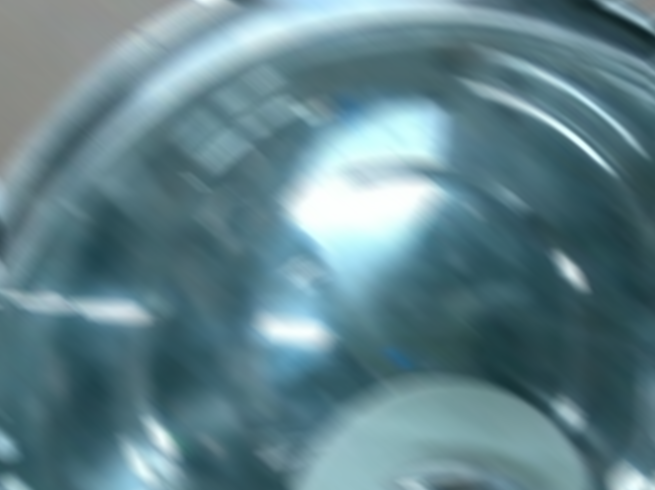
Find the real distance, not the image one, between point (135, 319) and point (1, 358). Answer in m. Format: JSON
{"answer_m": 0.036}
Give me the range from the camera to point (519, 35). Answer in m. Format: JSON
{"answer_m": 0.217}
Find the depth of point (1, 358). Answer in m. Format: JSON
{"answer_m": 0.240}
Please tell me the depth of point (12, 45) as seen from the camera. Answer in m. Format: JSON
{"answer_m": 0.359}
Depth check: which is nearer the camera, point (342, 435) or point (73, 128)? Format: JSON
{"answer": "point (342, 435)"}
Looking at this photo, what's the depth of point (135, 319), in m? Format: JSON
{"answer_m": 0.253}
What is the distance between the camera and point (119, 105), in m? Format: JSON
{"answer_m": 0.229}
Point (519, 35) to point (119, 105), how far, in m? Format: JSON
{"answer_m": 0.098}
